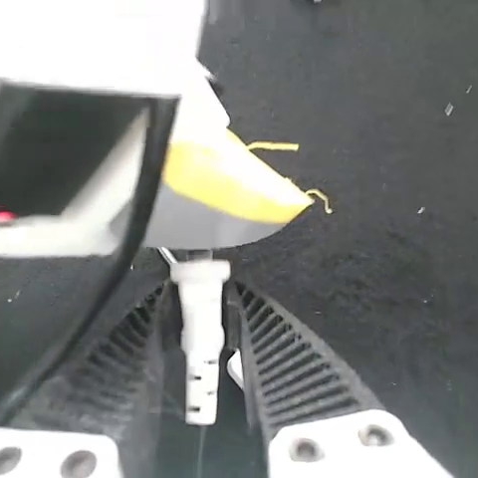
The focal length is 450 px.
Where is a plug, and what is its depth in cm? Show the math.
Position in the image: (199, 349)
Endpoints: (200, 259), (200, 424)
Size in the image = 424 - 259 = 165 px
Real size ≈ 4.2 cm
Distance from the camera = focal length × real size / size in the image = 450 × 4.2 / 165 = 11.5 cm
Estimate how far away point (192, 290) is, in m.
0.12
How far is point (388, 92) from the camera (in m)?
0.25
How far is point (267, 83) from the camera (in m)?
0.24
